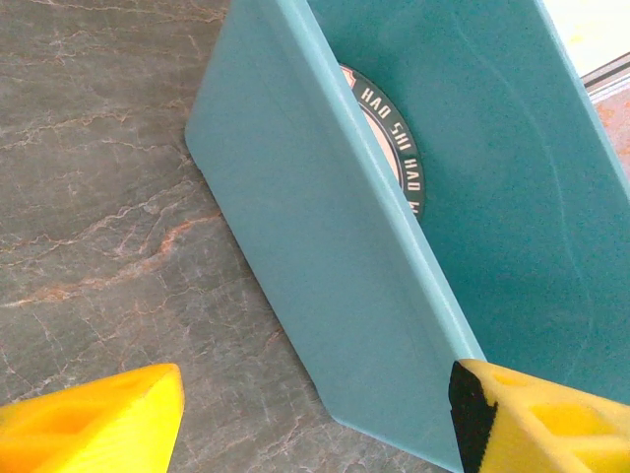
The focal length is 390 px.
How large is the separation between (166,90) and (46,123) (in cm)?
8.8

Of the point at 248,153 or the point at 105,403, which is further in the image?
the point at 248,153

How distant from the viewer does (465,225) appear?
36.2 centimetres

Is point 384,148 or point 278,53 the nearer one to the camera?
point 278,53

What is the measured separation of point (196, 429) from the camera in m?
0.26

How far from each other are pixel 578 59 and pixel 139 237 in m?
0.70

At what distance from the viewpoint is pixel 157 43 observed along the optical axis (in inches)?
12.01

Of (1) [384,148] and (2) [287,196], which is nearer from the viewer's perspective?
(2) [287,196]

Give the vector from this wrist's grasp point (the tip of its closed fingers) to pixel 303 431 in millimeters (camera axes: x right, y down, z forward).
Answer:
(-6, 115, 204)

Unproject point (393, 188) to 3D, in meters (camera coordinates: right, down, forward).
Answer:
(0.030, -0.018, 0.140)

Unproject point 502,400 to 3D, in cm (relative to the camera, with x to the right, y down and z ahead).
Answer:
(3.5, 2.9, 6.9)

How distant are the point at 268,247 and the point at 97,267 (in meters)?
0.11

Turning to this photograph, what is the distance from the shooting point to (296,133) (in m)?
0.18

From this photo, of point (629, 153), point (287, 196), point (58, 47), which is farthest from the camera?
point (629, 153)

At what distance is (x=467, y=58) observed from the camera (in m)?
0.30

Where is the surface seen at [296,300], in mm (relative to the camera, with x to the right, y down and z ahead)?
(-9, 41, 256)

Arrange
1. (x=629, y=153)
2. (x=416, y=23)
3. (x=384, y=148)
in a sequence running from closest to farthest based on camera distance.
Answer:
(x=416, y=23), (x=384, y=148), (x=629, y=153)

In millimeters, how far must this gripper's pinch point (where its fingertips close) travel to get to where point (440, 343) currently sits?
72

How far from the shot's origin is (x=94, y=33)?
28.1 centimetres

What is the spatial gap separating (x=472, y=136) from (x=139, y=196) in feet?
0.88

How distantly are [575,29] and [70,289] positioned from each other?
681 mm

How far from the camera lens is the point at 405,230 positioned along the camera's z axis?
139 mm

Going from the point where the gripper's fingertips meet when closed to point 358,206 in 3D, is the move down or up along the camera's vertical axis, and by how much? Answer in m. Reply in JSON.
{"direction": "up", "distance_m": 0.047}

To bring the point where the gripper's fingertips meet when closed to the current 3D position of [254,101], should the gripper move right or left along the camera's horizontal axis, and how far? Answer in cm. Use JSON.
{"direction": "left", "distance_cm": 3.0}

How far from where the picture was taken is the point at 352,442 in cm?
31.7

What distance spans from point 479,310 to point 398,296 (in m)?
0.25

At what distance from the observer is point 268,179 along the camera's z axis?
21.9 centimetres
